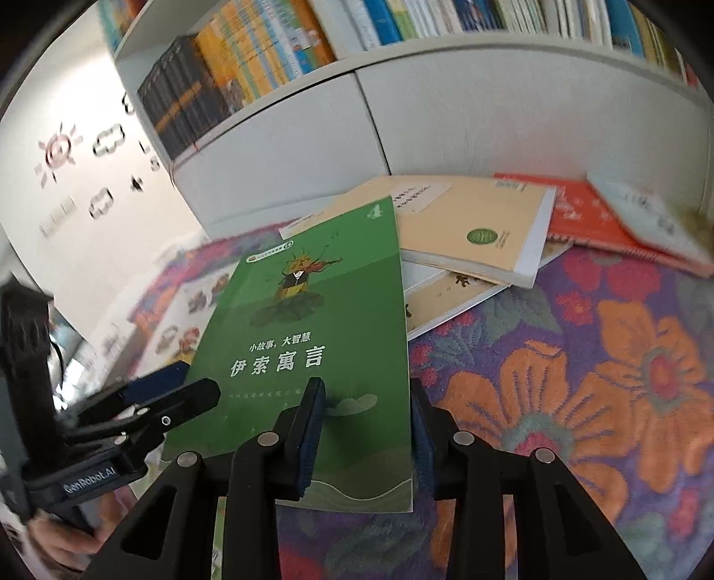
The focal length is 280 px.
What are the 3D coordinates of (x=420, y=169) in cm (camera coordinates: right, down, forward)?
(7.9, -19.2, 31.8)

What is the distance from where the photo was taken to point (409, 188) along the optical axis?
0.264 meters

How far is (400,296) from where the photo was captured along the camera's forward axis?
0.149 metres

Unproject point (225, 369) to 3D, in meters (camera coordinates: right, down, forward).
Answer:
(-0.091, 0.036, 0.169)

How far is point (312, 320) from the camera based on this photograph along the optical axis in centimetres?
16.7

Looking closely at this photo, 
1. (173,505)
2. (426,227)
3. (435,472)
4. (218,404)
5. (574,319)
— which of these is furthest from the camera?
(426,227)

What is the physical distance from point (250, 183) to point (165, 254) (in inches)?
14.34

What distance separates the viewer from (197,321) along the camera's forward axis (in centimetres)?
23.5

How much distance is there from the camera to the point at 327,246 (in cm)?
21.4

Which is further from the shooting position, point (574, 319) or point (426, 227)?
point (426, 227)

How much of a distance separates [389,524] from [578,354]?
4.97 inches

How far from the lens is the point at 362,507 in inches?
3.71

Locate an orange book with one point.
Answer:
[589,219]

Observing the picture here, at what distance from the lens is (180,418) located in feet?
0.389

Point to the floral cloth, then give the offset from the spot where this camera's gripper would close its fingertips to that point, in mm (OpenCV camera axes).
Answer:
(580, 379), offset (110, -5, -26)

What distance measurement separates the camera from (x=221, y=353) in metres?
0.181

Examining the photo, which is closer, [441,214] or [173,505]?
[173,505]

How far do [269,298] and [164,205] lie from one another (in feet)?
5.647

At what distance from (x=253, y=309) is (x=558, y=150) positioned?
364mm
